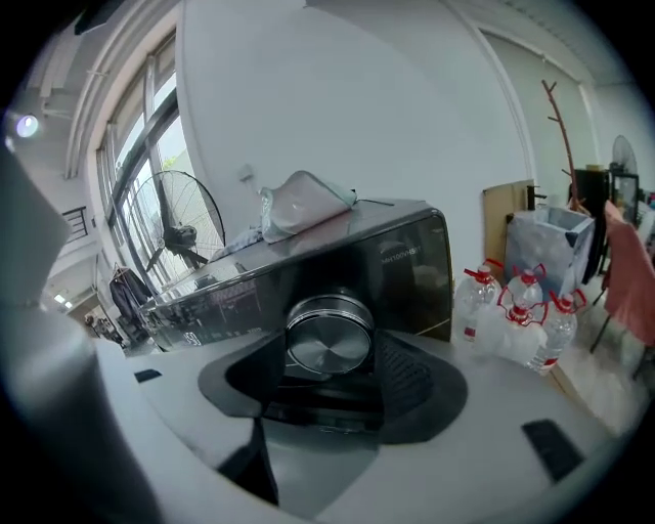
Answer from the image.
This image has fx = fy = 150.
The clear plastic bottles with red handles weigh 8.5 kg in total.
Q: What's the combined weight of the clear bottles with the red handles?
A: 8.5 kg
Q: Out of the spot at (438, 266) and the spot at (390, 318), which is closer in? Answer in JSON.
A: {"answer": "spot at (438, 266)"}
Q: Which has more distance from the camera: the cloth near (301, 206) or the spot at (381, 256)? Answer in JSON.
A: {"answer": "cloth near (301, 206)"}
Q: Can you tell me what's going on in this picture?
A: A fisheye view shows a gripper at a round metallic knob-like part on a glossy dark appliance, in a white-walled room with a fan by the window and clear plastic bottles on the right.
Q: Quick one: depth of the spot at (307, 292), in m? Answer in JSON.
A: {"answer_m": 0.100}
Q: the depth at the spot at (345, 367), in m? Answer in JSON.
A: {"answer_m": 0.094}
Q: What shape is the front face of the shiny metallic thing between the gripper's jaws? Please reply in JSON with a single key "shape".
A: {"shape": "circle"}
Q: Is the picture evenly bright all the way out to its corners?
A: No, the corners are black
